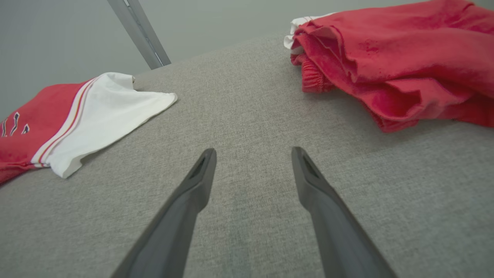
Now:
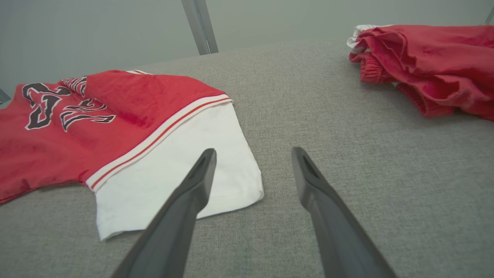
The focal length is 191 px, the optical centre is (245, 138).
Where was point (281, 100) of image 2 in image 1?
[209, 131]
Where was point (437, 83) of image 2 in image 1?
[390, 92]
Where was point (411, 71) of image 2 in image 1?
[354, 79]
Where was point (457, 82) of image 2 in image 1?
[417, 92]
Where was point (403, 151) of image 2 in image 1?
[358, 191]
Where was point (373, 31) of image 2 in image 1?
[307, 26]
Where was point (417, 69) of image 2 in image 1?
[361, 77]
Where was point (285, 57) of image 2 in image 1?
[222, 68]
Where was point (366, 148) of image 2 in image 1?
hidden
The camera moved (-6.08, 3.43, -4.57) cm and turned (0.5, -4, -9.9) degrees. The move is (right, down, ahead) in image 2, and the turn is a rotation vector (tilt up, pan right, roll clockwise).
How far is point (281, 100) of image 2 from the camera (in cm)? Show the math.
In image 1: (209, 131)
Lens distortion: small
Without the rotation = (209, 131) rotated by (-0.5, 4, 9.9) degrees = (224, 128)
Parallax in x = 224 - 281 = -57 px
Pixels from centre = 224 - 245 = -21 px
Depth = (focal length * move right - pixels from centre * move ahead) / parallax = (191 * (-6.08) - (-21) * (-4.57)) / (-57) = (-1161.28 - 95.97) / (-57) = -1257.25 / (-57) = 22.1 cm
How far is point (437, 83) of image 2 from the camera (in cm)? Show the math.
In image 1: (390, 92)
Lens distortion: too large to triangulate
Depth by eye: about 14.7 cm
